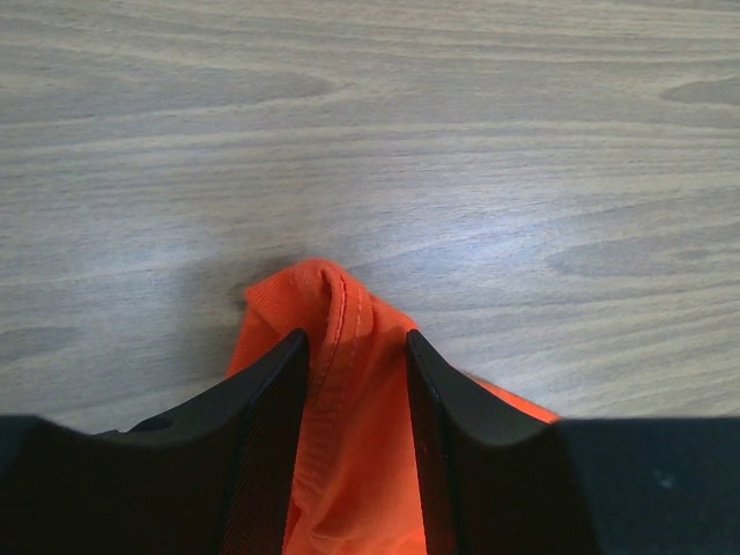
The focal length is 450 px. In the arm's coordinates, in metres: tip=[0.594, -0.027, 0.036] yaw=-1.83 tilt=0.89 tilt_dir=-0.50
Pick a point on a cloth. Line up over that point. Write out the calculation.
Cloth: at (355, 505)
Where the gripper would land: (355, 333)
Offset right in the image ≈ -0.001 m
Offset up in the image ≈ -0.057 m
Image right, in the arm's axes = (cos(yaw), sin(yaw)) = (cos(-1.83), sin(-1.83)) = (-0.256, -0.967)
Image up, in the arm's axes = (-sin(yaw), cos(yaw)) = (0.967, -0.256)
Move = offset right × image right + offset up × image up = -0.001 × (-0.256, -0.967) + (-0.057) × (0.967, -0.256) = (-0.055, 0.016) m
Goal = tip + move = (0.594, -0.027) + (-0.055, 0.016) = (0.539, -0.011) m
Length of the move = √((-0.055)² + 0.016²) = 0.057 m
Already lined up (within 0.02 m)? 0.057 ≥ 0.02, so no
